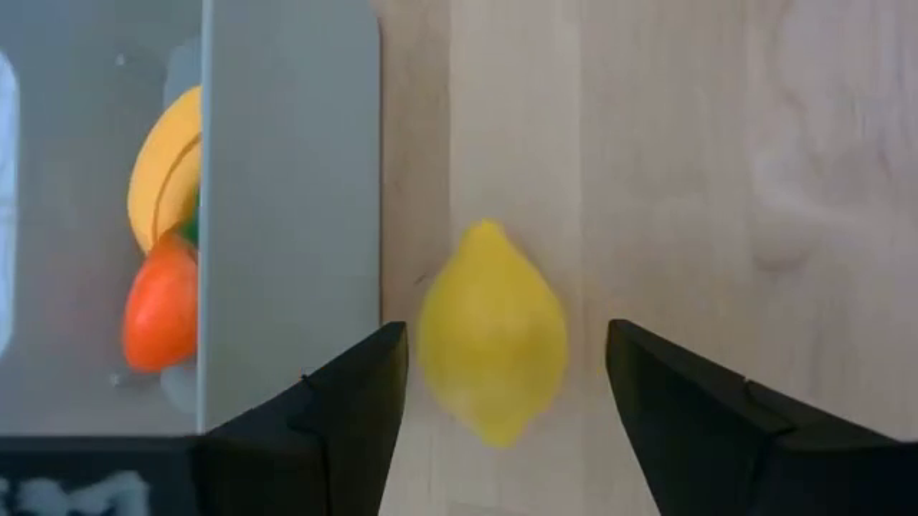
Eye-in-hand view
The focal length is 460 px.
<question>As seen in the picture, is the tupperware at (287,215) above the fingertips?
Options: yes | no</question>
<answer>yes</answer>
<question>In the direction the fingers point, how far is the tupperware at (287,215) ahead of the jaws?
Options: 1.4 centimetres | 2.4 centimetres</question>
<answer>2.4 centimetres</answer>
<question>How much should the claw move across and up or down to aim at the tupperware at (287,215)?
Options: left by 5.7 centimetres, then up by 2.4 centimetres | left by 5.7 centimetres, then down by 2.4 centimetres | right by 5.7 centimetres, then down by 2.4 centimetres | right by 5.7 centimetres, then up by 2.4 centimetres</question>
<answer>left by 5.7 centimetres, then up by 2.4 centimetres</answer>
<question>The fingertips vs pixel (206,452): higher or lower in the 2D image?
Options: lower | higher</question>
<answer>higher</answer>
